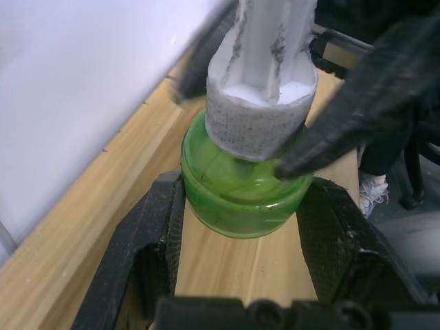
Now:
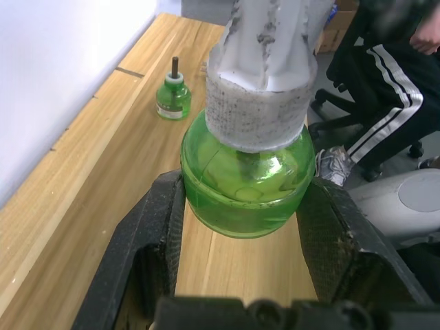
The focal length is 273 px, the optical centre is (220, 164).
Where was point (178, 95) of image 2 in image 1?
hidden
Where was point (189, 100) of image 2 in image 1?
hidden
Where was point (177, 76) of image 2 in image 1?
hidden
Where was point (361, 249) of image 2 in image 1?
on the gripper
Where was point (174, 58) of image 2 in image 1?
hidden
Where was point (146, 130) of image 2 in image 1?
hidden
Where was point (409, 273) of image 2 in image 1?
on the gripper
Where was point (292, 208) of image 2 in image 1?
on the gripper
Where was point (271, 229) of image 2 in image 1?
on the gripper
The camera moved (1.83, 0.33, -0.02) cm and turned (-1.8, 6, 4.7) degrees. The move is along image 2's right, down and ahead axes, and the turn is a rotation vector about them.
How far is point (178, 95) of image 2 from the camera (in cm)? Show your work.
Same point in image 1: hidden, so can't triangulate
Depth ≈ 30.6 cm
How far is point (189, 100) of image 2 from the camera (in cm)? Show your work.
Same point in image 1: hidden, so can't triangulate
Depth ≈ 32.2 cm
